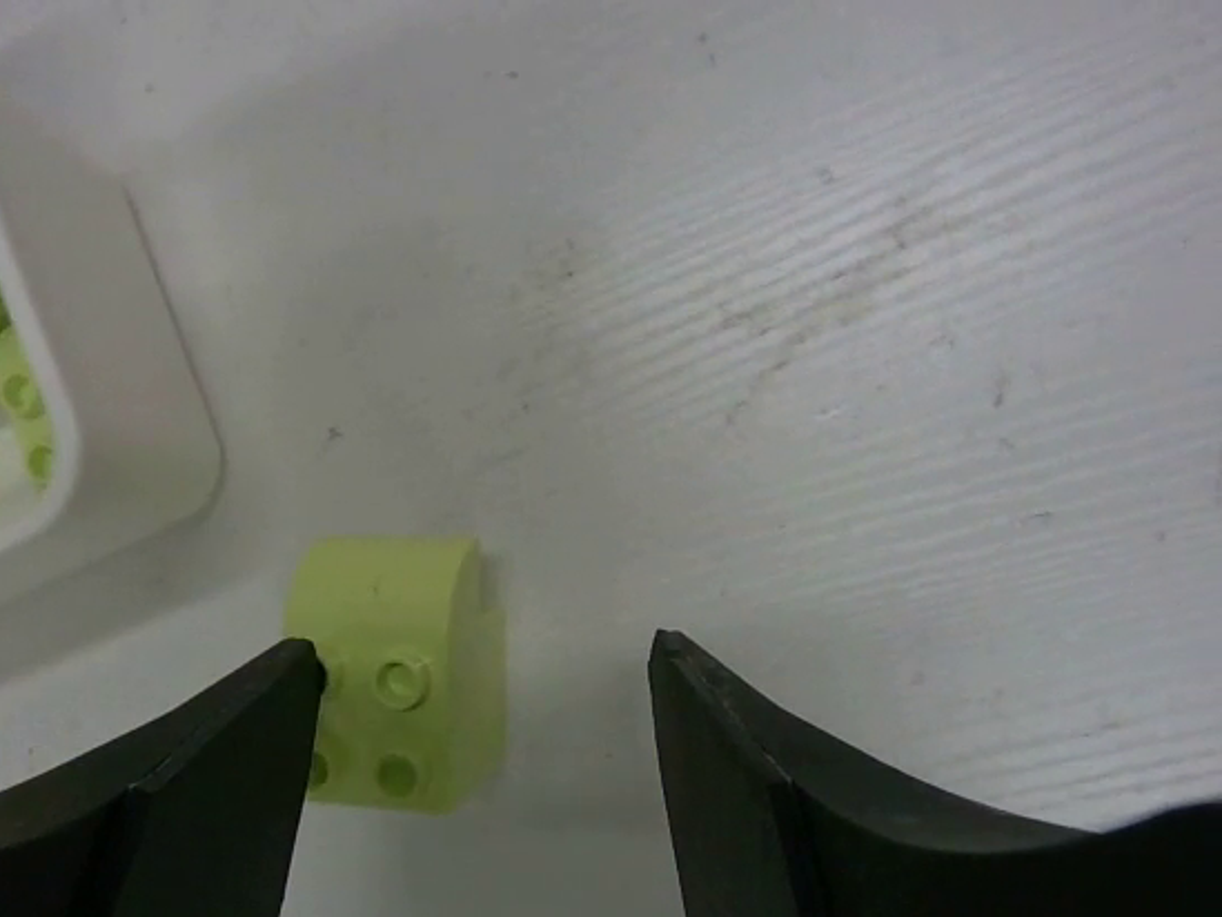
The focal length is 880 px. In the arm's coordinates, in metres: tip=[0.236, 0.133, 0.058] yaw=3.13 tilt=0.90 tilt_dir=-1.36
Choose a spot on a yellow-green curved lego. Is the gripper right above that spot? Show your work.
Yellow-green curved lego: pixel (399, 622)
Where the gripper would land: (483, 654)
Offset right in the image: about -0.012 m
Offset up in the image: about 0.006 m
Image right, in the arm's axes = (cos(yaw), sin(yaw)) = (cos(3.13), sin(3.13)) = (-1.000, 0.012)
Image up, in the arm's axes = (-sin(yaw), cos(yaw)) = (-0.012, -1.000)
Move = offset right * image right + offset up * image up = -0.012 * (-1.000, 0.012) + 0.006 * (-0.012, -1.000) = (0.012, -0.006) m
New position = tip + move = (0.236, 0.133) + (0.012, -0.006) = (0.248, 0.127) m
Length of the move = sqrt(0.012^2 + (-0.006)^2) = 0.013 m
Lined up (within 0.02 m)? 0.013 < 0.02, so yes
